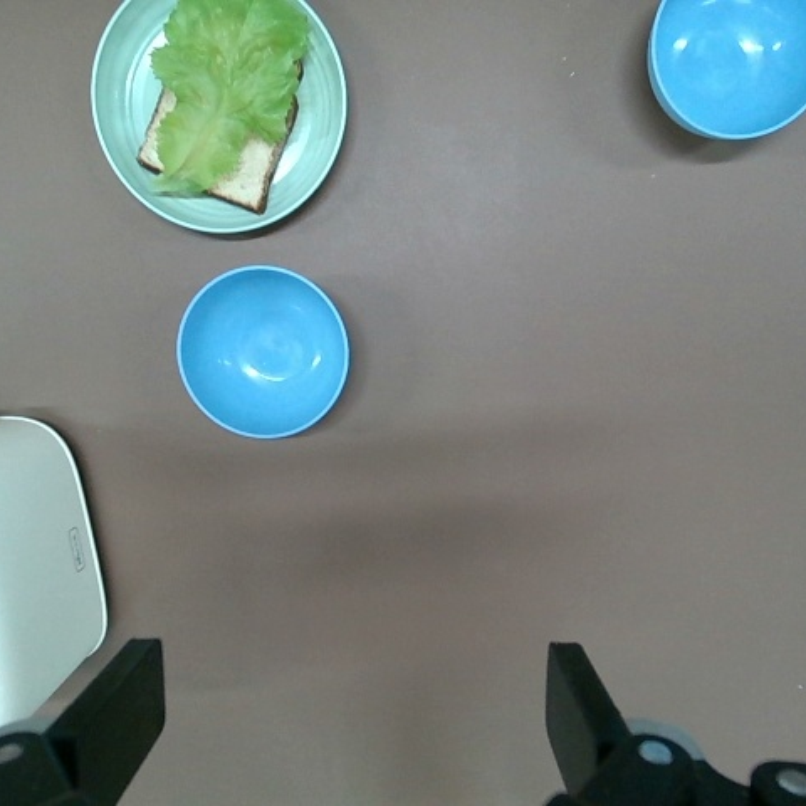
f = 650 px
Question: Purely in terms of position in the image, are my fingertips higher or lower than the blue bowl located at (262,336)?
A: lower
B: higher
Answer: A

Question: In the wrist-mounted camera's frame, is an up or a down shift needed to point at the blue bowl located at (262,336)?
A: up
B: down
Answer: A

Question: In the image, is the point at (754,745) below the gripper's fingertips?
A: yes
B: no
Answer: A

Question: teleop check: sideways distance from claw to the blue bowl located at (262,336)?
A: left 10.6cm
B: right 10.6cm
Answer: A

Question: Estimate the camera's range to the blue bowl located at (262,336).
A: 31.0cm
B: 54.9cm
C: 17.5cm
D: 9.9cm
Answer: B

